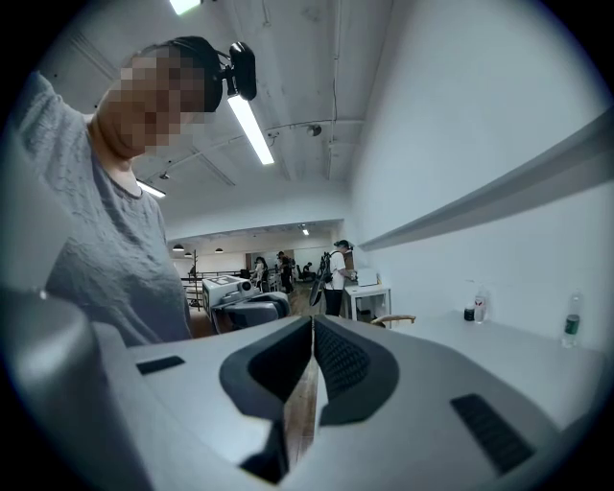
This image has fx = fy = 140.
Question: Tell me the depth offset from the spot at pixel (337,113) to the spot at pixel (186,173). Answer in a sentence.
Answer: Along the optical axis, the spot at pixel (186,173) lies beyond the spot at pixel (337,113) by 1.11 meters.

Question: How far off is the spot at pixel (205,162) from whoever took this picture? Answer in a sentence.
Answer: The depth of the spot at pixel (205,162) is 2.26 meters.

Question: Taking depth into account, what's the distance between the spot at pixel (205,162) and the spot at pixel (369,245)? Answer in a sentence.
Answer: Taking depth into account, the spot at pixel (205,162) and the spot at pixel (369,245) are 3.54 meters apart.

Question: The spot at pixel (414,179) — depth? Answer in a sentence.
Answer: The z-distance from the camera to the spot at pixel (414,179) is 0.93 meters.

